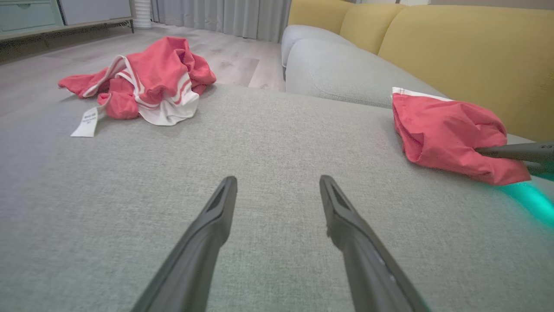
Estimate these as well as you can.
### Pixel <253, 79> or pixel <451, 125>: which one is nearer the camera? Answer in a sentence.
Pixel <451, 125> is in front.

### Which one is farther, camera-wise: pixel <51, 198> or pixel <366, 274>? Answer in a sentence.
Pixel <51, 198>, it's more distant.

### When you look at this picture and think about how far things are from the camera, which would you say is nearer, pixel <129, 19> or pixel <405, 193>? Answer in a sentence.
Pixel <405, 193> is closest.

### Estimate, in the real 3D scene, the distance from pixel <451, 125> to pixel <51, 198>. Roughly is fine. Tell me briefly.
About 406 mm, straight-line.

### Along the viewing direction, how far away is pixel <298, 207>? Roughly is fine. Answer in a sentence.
Pixel <298, 207> sits about 179 mm away.

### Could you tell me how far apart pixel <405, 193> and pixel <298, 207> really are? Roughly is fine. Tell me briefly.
roughly 116 mm

